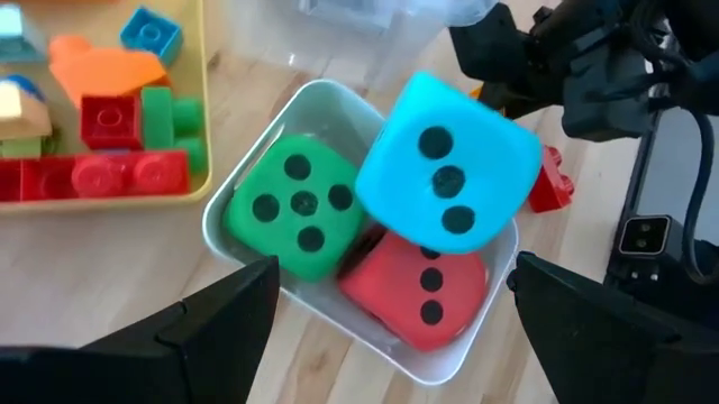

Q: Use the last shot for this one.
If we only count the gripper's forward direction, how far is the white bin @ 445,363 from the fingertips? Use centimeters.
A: Along the tool axis, the white bin @ 445,363 sits beyond the tool tip by 10.2 centimeters.
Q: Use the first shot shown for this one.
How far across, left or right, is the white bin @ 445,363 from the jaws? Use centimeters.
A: In the left-right direction, the white bin @ 445,363 is displaced from the claw by 4.7 centimeters right.
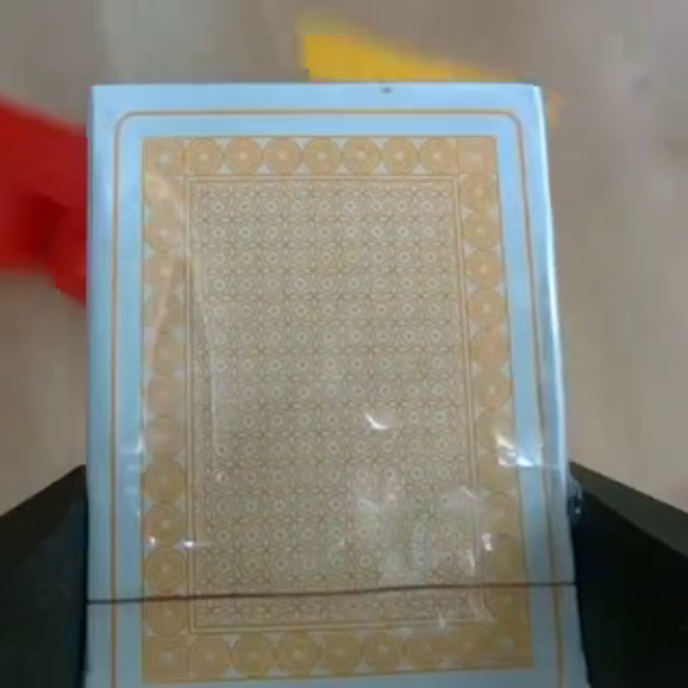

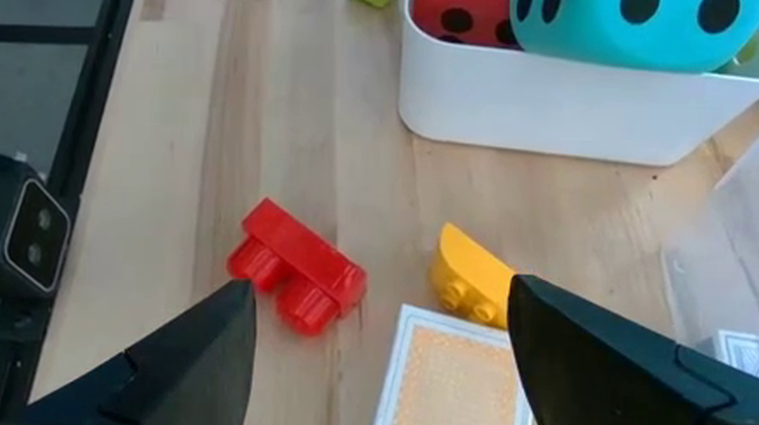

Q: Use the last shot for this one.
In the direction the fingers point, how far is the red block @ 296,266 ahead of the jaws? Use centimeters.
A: Projected onto the approach axis, the distance from the fingertips to the red block @ 296,266 comes to 13.7 centimeters.
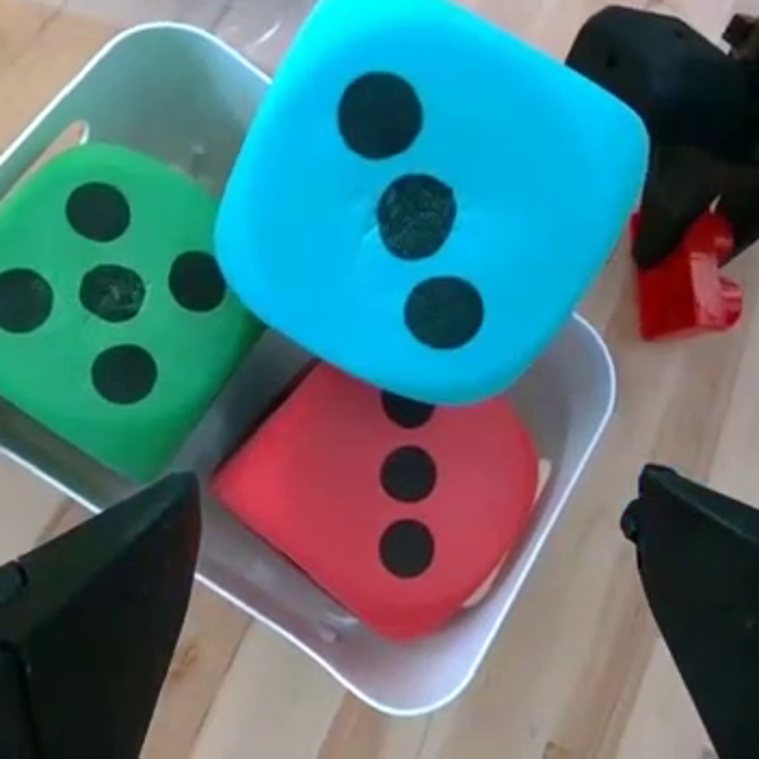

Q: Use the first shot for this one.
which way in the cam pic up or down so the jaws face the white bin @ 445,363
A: To face the white bin @ 445,363 head-on, the arm should shift in its camera frame down.
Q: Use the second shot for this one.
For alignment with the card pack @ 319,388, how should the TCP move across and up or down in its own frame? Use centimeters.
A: To center the card pack @ 319,388 on the tool axis, the gripper moves 0.5 centimeters left and 2.4 centimeters up.
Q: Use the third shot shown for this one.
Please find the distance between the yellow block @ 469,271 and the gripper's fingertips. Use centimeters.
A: Measured at the fingertips, my distance to the yellow block @ 469,271 is 16.1 centimeters.
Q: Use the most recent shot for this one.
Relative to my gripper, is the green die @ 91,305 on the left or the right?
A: The side of the gripper that the green die @ 91,305 is on is the left.
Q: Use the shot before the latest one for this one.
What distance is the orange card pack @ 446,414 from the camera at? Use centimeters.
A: The estimated depth of the orange card pack @ 446,414 from the camera is 24.2 centimeters.
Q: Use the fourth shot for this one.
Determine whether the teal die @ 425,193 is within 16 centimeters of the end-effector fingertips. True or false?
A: true
